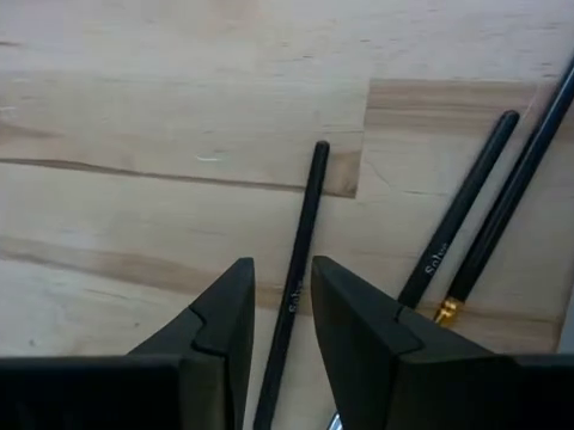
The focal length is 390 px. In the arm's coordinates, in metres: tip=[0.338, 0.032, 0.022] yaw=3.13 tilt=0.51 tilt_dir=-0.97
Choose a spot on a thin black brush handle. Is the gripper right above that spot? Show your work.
Thin black brush handle: pixel (291, 299)
Going straight down, the gripper lands at: (311, 272)
Gap right in the image ≈ -0.007 m
Gap up in the image ≈ -0.010 m
Image right, in the arm's axes = (cos(yaw), sin(yaw)) = (cos(3.13), sin(3.13)) = (-1.000, 0.012)
Image up, in the arm's axes = (-sin(yaw), cos(yaw)) = (-0.012, -1.000)
Move = gap right × image right + gap up × image up = -0.007 × (-1.000, 0.012) + (-0.010) × (-0.012, -1.000) = (0.007, 0.010) m
Goal = tip + move = (0.338, 0.032) + (0.007, 0.010) = (0.345, 0.042) m
Distance to move = √(0.007² + 0.010²) = 0.012 m
Lined up (within 0.02 m)? 0.012 < 0.02, so yes
